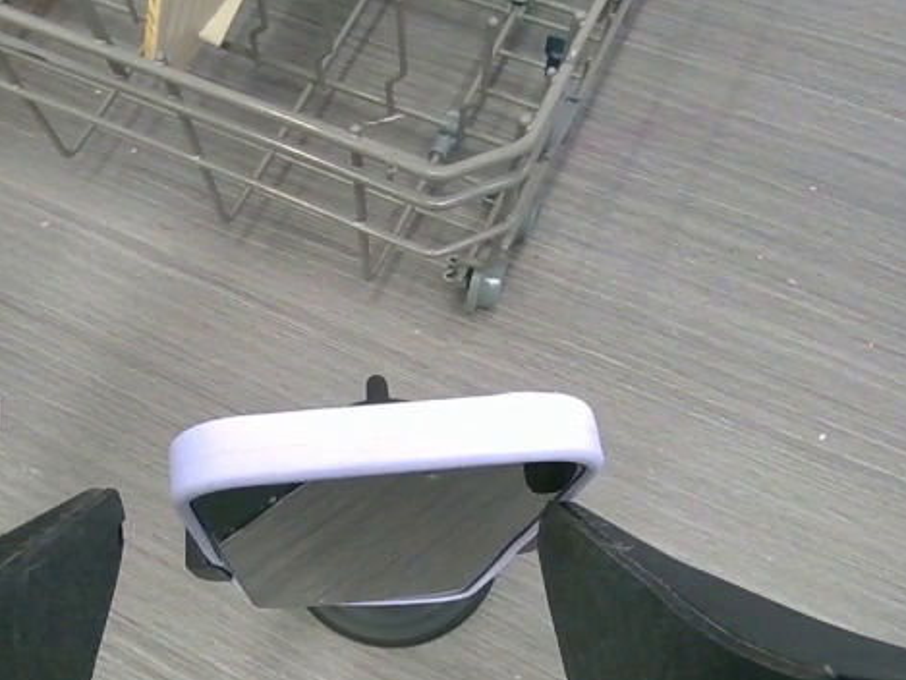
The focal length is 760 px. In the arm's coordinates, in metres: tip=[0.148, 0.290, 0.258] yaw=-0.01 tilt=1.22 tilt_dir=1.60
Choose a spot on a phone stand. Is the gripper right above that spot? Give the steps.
Phone stand: at (379, 624)
Where the gripper would land: (326, 521)
Offset right in the image: about -0.002 m
Offset up in the image: about 0.001 m
Image right, in the arm's axes = (cos(yaw), sin(yaw)) = (cos(-0.01), sin(-0.01)) = (1.000, -0.010)
Image up, in the arm's axes = (-sin(yaw), cos(yaw)) = (0.010, 1.000)
Move = offset right * image right + offset up * image up = -0.002 * (1.000, -0.010) + 0.001 * (0.010, 1.000) = (-0.002, 0.001) m
Goal = tip + move = (0.148, 0.290) + (-0.002, 0.001) = (0.146, 0.291) m
Distance to move = sqrt((-0.002)^2 + 0.001^2) = 0.002 m
Lined up (within 0.02 m)? 0.002 < 0.02, so yes
